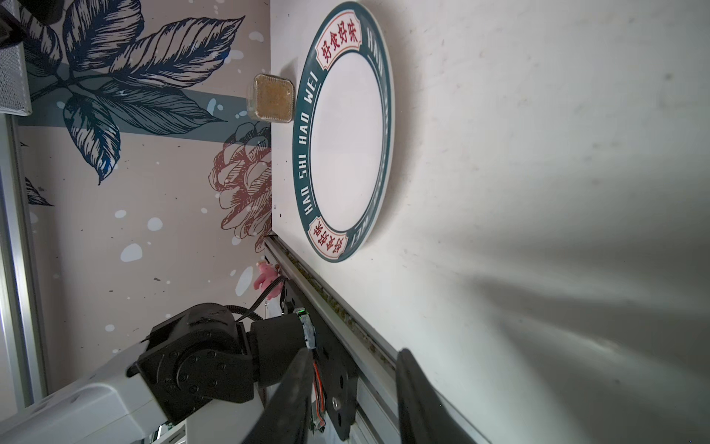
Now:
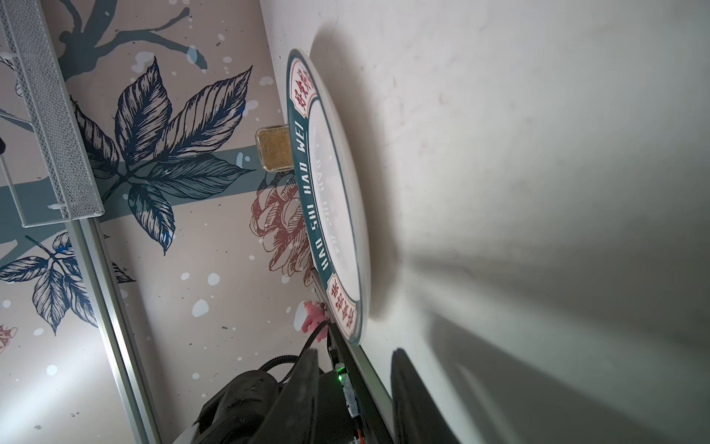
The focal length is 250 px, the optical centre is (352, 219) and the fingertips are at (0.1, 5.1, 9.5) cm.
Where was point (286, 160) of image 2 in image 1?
[277, 112]
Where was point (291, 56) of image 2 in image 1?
[340, 7]
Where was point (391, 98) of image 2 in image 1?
[436, 54]
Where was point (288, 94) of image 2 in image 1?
[313, 44]
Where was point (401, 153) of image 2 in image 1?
[434, 95]
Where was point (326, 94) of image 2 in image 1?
[386, 39]
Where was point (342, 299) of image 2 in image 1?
[327, 235]
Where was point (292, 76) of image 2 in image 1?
[328, 27]
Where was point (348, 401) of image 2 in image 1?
[306, 336]
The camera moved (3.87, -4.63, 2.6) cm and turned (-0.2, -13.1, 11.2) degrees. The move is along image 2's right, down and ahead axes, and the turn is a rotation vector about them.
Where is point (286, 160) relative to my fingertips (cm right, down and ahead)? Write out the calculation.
In image 1: (277, 112)
Lens distortion: small, but non-square pixels can throw off triangulation
Estimated depth ≈ 31.5 cm
Right of the camera ≈ -8.4 cm
Down from the camera ≈ -7.0 cm
From the fingertips = (right, down, depth) - fingertips = (-8.4, -7.0, 31.5) - (0.1, 5.1, 9.5) = (-8.5, -12.1, 22.0) cm
Is that point where the fingertips would close? no
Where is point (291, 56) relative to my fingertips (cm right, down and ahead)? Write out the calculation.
In image 1: (340, 7)
Lens distortion: small
With the camera's turn undone = (340, 7) rotated by (0.2, 13.1, -11.2) degrees = (356, 7)
Disparity in x = 356 - 291 = 65 px
Pixels from centre = 356 - 352 = 4 px
Depth = (focal length · move right - pixels from centre · move ahead) / disparity = (250 · 3.87 - 4 · 2.6) / 65 = (967.5 - 10.4) / 65 = 957.1 / 65 = 14.7 cm
Right of the camera ≈ -3.6 cm
Down from the camera ≈ -8.9 cm
From the fingertips = (right, down, depth) - fingertips = (-3.6, -8.9, 14.7) - (0.1, 5.1, 9.5) = (-3.7, -14.0, 5.2) cm
Is that point where the fingertips would close? no
